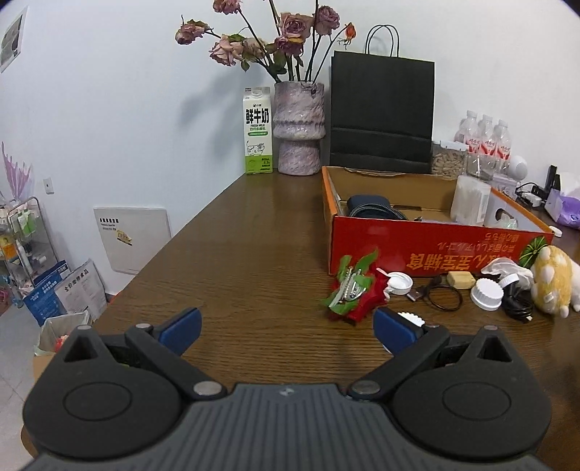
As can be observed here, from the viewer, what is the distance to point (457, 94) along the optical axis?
0.59m

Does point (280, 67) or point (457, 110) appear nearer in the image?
point (280, 67)

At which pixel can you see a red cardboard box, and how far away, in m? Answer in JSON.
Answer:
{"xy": [435, 249], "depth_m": 0.268}

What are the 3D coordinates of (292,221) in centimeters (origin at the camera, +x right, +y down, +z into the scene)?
(0.7, -3.3, 43.5)

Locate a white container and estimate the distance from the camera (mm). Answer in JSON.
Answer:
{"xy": [469, 204], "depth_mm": 395}

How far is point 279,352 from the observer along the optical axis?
0.21 m

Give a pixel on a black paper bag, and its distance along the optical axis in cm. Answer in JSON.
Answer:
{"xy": [381, 116], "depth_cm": 58.5}

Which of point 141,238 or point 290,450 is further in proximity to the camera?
point 141,238

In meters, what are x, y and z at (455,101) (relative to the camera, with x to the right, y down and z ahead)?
(0.494, -0.416, 0.606)

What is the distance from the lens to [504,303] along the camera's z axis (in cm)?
22.9

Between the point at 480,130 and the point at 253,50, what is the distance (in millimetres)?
676

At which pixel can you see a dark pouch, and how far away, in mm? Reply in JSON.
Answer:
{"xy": [366, 204], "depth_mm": 367}

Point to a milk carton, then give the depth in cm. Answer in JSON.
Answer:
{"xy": [258, 132], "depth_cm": 66.6}

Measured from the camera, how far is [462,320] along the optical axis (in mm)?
226

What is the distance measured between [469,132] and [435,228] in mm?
591

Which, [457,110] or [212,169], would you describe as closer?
[457,110]

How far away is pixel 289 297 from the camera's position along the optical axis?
27.3 centimetres

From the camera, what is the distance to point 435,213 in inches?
18.51

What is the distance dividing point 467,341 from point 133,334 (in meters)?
0.12

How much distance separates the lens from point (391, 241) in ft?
0.88

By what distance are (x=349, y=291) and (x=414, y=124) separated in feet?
1.78

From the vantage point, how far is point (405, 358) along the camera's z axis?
0.07 metres
